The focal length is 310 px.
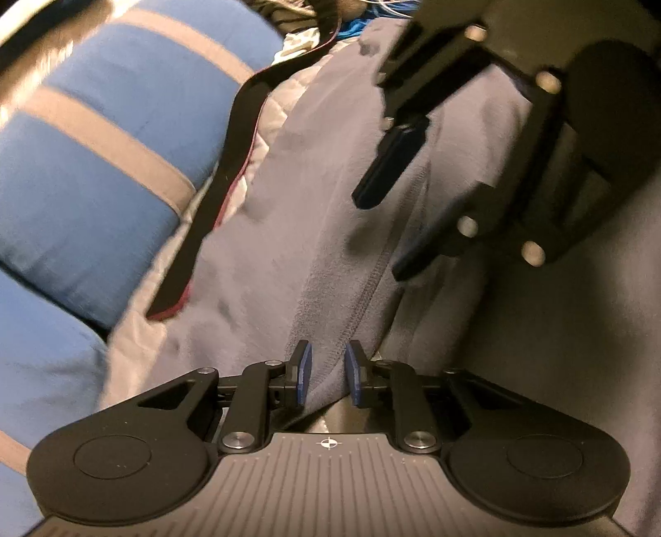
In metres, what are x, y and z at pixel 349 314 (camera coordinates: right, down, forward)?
(0.010, 0.019, 0.149)

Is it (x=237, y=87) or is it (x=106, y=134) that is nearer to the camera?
(x=106, y=134)

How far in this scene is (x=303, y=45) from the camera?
0.402 meters

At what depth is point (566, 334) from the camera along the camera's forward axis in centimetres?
9.5

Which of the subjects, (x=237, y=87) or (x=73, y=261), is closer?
(x=73, y=261)

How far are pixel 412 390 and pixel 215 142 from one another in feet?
1.259

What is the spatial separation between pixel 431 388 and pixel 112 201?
1.142 ft

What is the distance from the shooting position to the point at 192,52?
1.053ft

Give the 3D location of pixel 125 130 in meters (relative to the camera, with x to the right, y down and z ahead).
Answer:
(-0.239, -0.171, 0.274)

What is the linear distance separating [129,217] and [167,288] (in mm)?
103

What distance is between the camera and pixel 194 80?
1.072ft

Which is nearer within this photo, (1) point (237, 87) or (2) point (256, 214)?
(2) point (256, 214)

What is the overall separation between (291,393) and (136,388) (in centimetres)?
21.3

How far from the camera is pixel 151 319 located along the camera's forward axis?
25.9cm

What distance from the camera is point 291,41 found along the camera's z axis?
417 mm

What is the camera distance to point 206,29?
0.332 metres

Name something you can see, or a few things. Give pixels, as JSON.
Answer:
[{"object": "grey fleece garment", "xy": [330, 256]}]

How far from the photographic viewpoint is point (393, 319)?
0.487 ft
